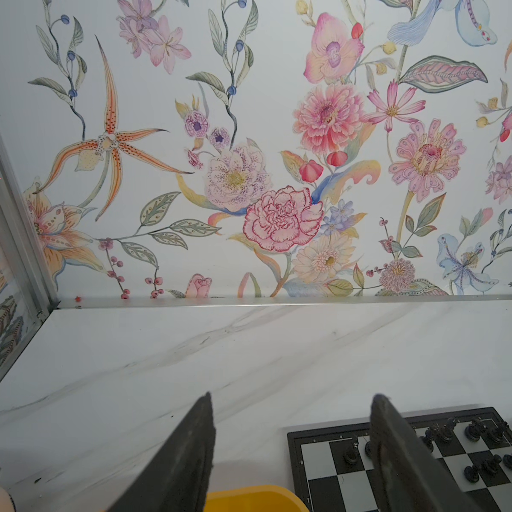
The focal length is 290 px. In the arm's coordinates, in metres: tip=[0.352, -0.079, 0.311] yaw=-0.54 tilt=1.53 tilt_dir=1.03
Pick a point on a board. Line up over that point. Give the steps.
Board: at (332, 484)
Spot straight below the gripper: below the image
Error right in the image ~ 0.082 m
Error up in the image ~ 0.105 m
Image right, in the arm's axes = (cos(yaw), sin(yaw)) = (cos(-0.54), sin(-0.54)) = (0.858, -0.514)
Image up, in the arm's axes = (-sin(yaw), cos(yaw)) = (0.514, 0.858)
Move = error right * image right + error up * image up = 0.082 * (0.858, -0.514) + 0.105 * (0.514, 0.858) = (0.124, 0.048) m
New position = tip + move = (0.352, -0.079) + (0.124, 0.048) = (0.476, -0.031) m
Length of the move = sqrt(0.124**2 + 0.048**2) = 0.133 m
Lined up before moving (within 0.02 m)? 0.133 >= 0.02, so no
